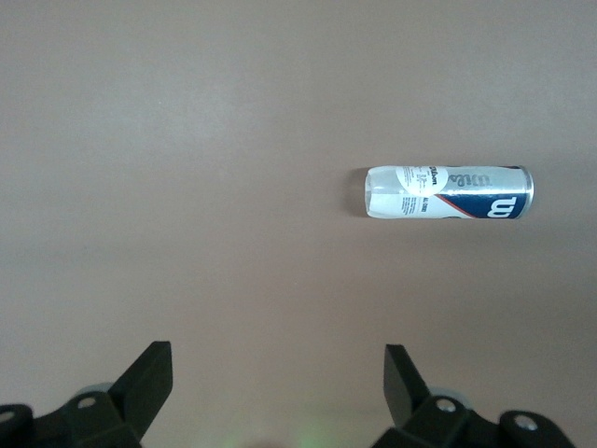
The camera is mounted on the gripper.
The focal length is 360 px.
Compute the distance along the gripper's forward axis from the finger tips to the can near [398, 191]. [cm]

32.9 cm.

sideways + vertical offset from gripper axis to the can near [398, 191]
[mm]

140 mm to the right, 82 mm up.

